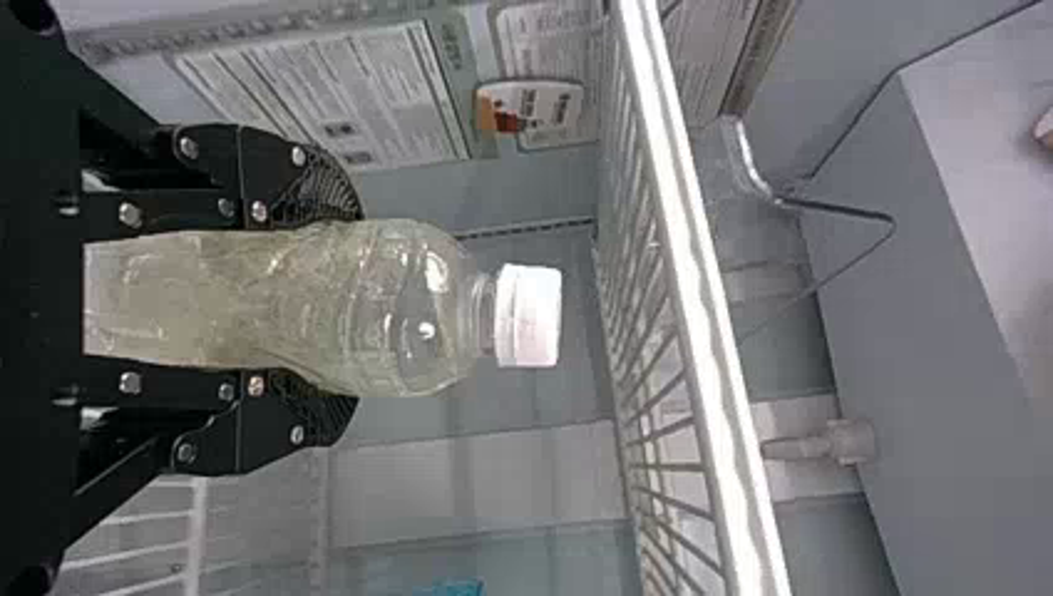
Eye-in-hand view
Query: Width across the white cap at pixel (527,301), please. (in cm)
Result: 2 cm
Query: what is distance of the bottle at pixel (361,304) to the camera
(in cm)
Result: 14 cm
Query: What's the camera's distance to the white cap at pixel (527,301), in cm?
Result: 16 cm
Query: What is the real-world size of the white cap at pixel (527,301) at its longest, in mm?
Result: 29 mm
